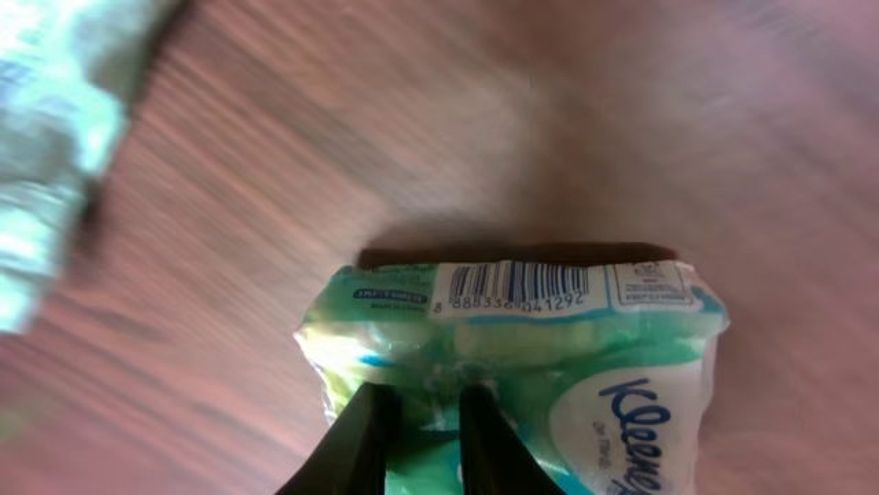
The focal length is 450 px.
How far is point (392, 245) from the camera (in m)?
0.104
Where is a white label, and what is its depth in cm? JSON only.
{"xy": [508, 288], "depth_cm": 8.6}
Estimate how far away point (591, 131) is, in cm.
8.4
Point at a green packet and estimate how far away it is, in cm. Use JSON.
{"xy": [584, 341], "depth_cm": 7.8}
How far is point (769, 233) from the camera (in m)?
0.082
